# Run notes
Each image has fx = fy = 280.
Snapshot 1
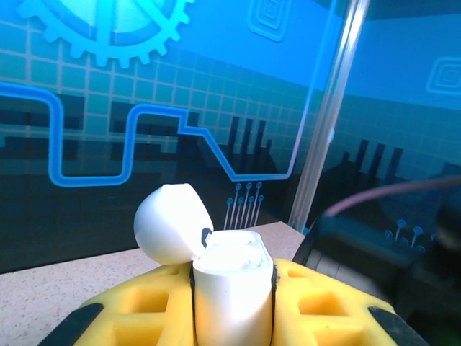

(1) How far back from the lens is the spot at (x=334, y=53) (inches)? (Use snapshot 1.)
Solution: 30.3
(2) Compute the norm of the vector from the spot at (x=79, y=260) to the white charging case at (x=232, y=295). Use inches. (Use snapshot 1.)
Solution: 21.2
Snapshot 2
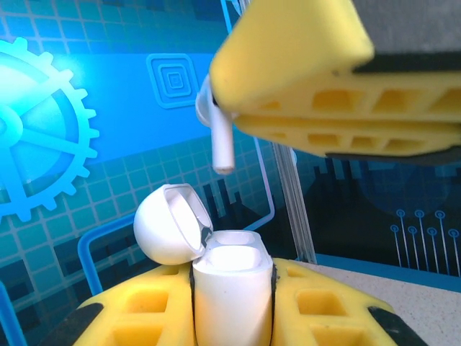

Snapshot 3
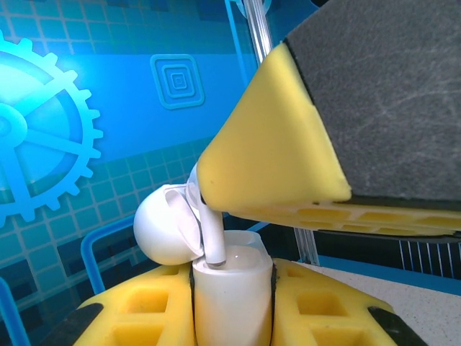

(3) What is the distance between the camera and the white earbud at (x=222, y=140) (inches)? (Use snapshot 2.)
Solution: 2.8
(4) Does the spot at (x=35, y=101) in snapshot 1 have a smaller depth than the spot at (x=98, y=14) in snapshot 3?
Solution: yes
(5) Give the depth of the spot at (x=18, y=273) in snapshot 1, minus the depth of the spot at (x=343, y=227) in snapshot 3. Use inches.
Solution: 14.9
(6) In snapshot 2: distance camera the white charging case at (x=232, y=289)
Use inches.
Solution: 2.5
